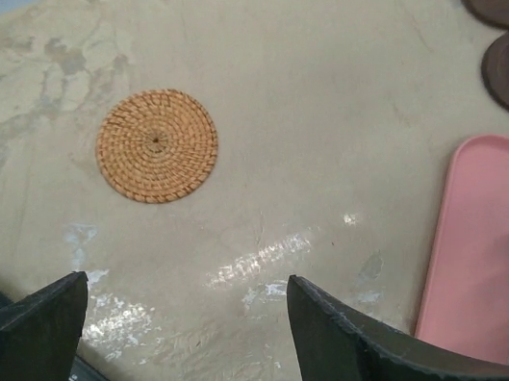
Should a person facing the camera turn right to look at the pink tray at (465, 304)? no
Scanning the photo from its right edge to its left, does the centre come before or after the dark brown coaster at (486, 2)? after
To centre the woven orange-tan round coaster at (157, 143), which direction would be counterproductive to pan, right or left? right
